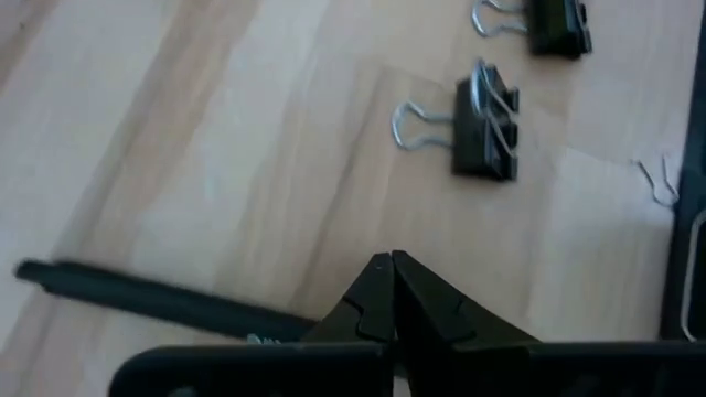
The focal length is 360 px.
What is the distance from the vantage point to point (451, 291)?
77 millimetres

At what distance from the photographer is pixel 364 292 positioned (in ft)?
0.252

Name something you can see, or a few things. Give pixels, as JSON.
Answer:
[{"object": "slim black pen", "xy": [156, 298]}]

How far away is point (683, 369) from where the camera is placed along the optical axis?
0.115 feet

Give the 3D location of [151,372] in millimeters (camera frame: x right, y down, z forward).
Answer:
(-21, 17, 36)

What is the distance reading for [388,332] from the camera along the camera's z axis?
0.062m

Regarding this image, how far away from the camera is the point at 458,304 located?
7.2 cm

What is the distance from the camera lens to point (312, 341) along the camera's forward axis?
0.059 meters

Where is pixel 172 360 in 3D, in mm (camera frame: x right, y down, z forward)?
(-18, 16, 35)

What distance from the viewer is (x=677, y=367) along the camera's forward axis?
3.5 centimetres

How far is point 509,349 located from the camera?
41mm
